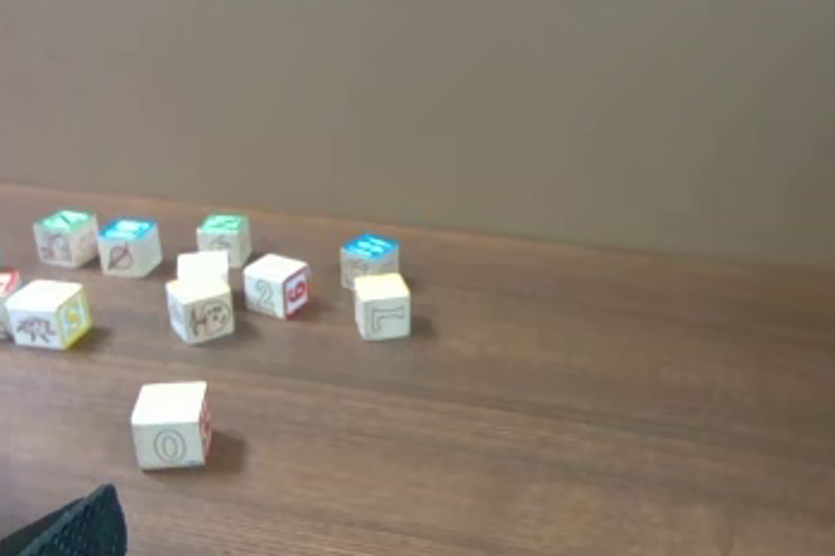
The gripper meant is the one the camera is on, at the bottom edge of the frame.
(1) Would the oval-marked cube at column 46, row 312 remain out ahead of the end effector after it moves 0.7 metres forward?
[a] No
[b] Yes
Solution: a
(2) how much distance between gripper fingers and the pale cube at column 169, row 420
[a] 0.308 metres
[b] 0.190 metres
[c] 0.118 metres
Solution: a
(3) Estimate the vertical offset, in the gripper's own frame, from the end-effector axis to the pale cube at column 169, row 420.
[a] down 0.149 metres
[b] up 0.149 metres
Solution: a
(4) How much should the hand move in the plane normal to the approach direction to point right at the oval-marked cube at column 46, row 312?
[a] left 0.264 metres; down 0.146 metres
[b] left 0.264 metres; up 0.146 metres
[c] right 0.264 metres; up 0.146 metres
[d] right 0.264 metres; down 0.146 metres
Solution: a
